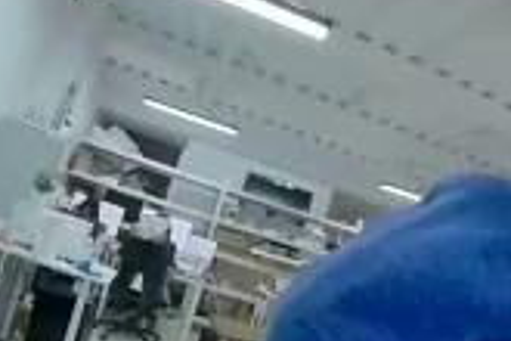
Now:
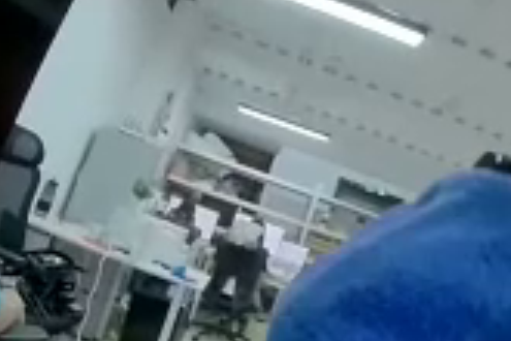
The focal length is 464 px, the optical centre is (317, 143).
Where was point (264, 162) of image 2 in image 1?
[171, 156]
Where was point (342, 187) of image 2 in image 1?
[250, 181]
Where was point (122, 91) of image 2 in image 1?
[23, 81]
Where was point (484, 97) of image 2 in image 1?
[388, 91]
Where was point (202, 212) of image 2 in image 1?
[107, 207]
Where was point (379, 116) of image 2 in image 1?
[285, 109]
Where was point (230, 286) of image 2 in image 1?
[138, 282]
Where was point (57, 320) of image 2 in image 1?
out of view
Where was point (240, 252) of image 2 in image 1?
[146, 247]
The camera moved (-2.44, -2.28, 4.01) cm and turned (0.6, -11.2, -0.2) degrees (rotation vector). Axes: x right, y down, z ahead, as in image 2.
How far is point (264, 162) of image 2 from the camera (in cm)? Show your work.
Match in image 1: (171, 156)
Lens distortion: small
Corrected for the turn = (171, 156) rotated by (-0.6, 11.2, 0.2) degrees = (266, 160)
Shift in x = 266 - 264 = 2 px, too small to triangulate
Depth by eye ≈ 470.4 cm
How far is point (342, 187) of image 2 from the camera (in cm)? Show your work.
Match in image 1: (250, 181)
Lens distortion: small
Corrected for the turn = (250, 181) rotated by (-0.6, 11.2, 0.2) degrees = (341, 185)
Shift in y = 185 - 187 = -2 px, too small to triangulate
Depth by eye ≈ 469.4 cm
